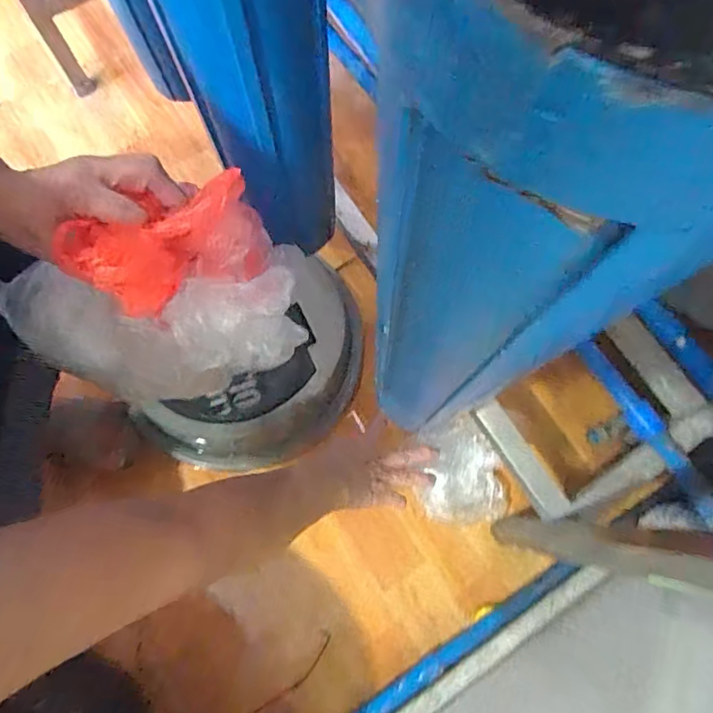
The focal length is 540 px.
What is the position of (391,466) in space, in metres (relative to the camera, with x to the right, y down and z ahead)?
(0.042, 0.133, 0.653)

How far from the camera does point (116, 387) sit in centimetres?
46.8

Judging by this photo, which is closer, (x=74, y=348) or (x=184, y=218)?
(x=184, y=218)

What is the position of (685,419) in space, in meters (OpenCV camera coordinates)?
(0.419, 0.080, 0.684)

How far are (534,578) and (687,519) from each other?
239 millimetres

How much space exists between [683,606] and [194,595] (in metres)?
0.649

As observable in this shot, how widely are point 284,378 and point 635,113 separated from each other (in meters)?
0.693

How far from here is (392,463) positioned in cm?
65.2

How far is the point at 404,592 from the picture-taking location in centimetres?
80.0

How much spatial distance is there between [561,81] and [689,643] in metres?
0.587

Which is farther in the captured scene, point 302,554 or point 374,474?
point 302,554

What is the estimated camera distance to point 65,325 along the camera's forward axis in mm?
422

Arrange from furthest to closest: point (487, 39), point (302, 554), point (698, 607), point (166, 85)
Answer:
1. point (302, 554)
2. point (166, 85)
3. point (698, 607)
4. point (487, 39)

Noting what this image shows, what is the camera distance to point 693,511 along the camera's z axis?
62.6 cm

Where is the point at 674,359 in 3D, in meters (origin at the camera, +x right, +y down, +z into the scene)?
(0.412, 0.004, 0.698)

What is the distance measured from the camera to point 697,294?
25.93 inches

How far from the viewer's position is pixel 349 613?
0.791 meters

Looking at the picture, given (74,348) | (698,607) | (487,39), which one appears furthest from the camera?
(698,607)

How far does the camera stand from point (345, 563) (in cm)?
82.9

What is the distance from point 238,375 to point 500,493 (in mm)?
424

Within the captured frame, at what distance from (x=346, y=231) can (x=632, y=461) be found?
1.543 feet

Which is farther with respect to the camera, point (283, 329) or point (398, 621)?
point (398, 621)

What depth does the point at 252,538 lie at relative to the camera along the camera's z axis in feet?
2.785
